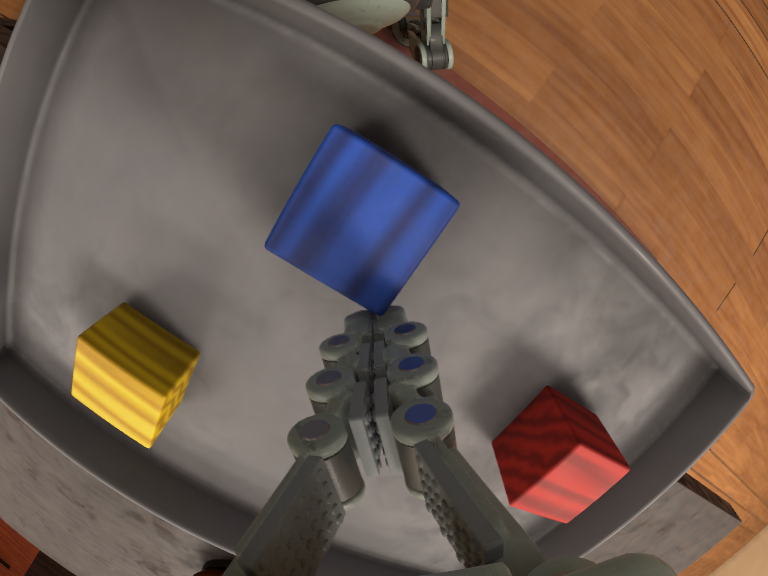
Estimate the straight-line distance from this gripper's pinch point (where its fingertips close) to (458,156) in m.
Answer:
0.10

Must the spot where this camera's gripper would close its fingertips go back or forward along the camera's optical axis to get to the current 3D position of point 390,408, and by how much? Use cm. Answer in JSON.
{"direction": "back", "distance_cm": 4.7}

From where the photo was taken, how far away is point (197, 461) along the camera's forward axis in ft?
0.82

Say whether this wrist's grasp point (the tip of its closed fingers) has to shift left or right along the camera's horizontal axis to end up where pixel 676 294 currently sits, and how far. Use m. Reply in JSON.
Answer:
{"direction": "right", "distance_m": 0.142}

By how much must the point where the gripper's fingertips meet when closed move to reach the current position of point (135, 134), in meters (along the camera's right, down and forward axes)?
(-0.130, -0.106, 0.019)

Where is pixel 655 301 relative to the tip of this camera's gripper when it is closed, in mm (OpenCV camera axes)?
(168, -16, 50)

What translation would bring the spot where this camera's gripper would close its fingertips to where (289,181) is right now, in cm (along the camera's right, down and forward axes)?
(-4.3, -7.5, 3.0)

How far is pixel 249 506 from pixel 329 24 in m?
0.32

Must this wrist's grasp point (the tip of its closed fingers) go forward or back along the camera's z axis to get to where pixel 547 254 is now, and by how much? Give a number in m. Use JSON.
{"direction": "forward", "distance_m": 0.041}

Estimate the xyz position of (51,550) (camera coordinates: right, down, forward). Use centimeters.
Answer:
(-58.1, 45.9, 38.7)

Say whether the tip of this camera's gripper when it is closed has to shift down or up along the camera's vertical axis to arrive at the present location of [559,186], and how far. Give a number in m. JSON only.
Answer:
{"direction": "up", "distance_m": 0.064}

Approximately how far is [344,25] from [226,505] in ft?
1.05

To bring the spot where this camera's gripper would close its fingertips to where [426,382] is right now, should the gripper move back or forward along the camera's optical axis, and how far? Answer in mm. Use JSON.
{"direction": "back", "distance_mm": 43}

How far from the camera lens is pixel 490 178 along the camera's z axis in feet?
0.58

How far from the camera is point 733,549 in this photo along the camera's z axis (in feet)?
6.13

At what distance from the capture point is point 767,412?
4.043 feet

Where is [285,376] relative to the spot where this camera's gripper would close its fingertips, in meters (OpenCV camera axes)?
(-0.055, 0.027, 0.070)

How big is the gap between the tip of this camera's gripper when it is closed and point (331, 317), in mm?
62

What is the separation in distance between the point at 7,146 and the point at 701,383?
0.50 meters

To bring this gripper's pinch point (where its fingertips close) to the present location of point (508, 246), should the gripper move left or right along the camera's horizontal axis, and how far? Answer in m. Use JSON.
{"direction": "right", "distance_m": 0.065}
